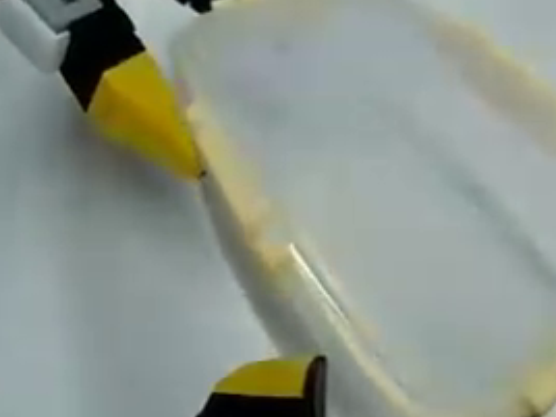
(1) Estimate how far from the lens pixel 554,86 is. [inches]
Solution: 9.2in
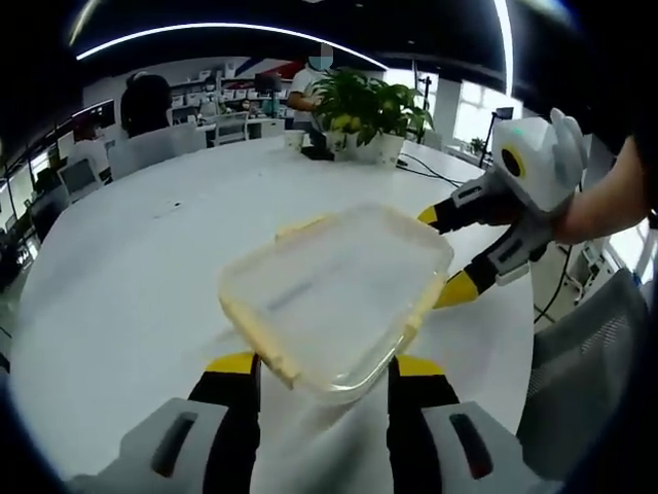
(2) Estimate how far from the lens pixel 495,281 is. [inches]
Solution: 5.2in
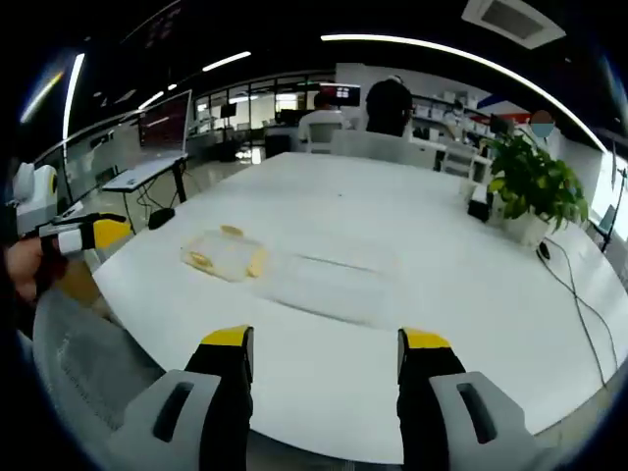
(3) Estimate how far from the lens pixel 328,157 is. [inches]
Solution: 42.4in
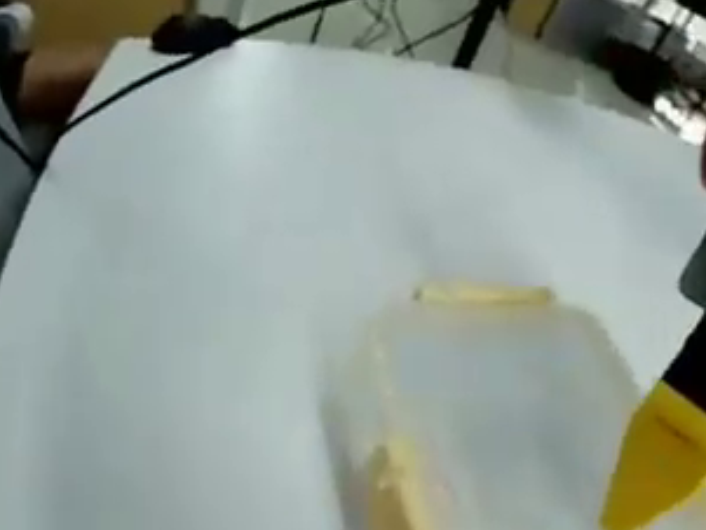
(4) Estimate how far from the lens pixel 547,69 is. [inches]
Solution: 147.1in
